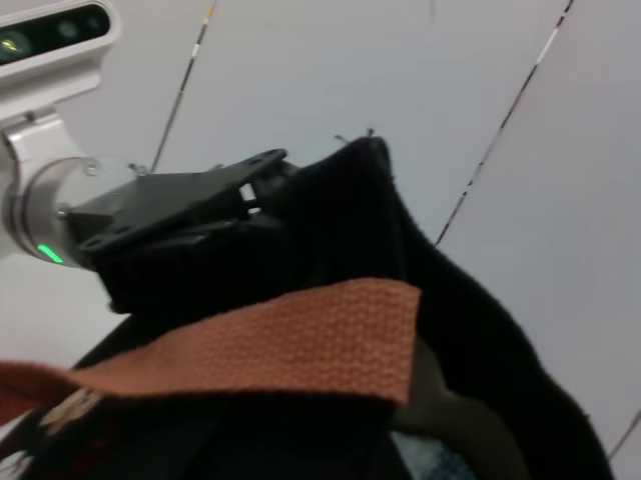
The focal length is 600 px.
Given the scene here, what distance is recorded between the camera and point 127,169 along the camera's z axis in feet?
0.88

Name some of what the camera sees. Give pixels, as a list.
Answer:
- handle (300, 340)

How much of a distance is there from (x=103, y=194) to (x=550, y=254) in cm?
71.8

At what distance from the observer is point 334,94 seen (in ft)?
2.45

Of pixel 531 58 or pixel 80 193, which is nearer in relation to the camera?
pixel 80 193

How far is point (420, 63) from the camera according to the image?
74.4cm

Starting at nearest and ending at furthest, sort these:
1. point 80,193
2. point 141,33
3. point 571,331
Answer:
point 80,193, point 141,33, point 571,331

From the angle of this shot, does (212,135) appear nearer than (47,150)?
No

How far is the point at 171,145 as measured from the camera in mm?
748

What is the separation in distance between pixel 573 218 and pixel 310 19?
0.44 metres

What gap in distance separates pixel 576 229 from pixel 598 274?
81 millimetres

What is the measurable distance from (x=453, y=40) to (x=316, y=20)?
0.17m

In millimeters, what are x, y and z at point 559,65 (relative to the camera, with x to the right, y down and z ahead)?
(287, -218, 757)

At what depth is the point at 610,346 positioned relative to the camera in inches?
35.66

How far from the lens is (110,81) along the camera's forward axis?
0.71 meters

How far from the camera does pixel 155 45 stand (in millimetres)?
700

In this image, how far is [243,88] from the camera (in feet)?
2.40

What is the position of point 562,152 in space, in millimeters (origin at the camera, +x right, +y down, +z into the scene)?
(306, -116, 797)
